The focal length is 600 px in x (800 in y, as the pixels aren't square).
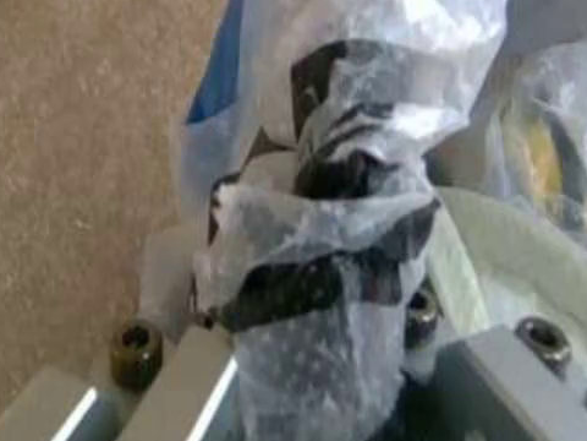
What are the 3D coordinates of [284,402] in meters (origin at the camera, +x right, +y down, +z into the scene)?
(-0.002, 0.023, 0.101)

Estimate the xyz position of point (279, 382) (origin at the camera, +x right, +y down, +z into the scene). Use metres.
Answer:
(-0.003, 0.020, 0.100)

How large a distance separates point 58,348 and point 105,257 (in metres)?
0.054

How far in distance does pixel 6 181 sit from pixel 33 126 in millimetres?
36

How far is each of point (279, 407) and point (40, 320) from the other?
12.50 inches

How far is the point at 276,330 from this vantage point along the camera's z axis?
0.325 ft

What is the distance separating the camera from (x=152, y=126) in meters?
0.434

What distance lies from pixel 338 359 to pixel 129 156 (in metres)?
0.349

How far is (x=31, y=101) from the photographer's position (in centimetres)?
41.2

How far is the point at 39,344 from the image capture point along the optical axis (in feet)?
1.209

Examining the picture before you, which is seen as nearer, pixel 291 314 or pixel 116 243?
pixel 291 314

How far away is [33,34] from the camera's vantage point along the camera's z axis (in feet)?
1.404

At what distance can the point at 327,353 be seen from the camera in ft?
0.330

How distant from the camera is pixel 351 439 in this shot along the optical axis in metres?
0.103

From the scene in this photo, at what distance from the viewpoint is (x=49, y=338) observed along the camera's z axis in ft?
1.218

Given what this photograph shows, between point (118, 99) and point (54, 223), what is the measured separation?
0.086 meters

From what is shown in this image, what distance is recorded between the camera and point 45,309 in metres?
0.376

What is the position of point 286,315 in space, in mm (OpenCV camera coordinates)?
(-1, 12, 99)
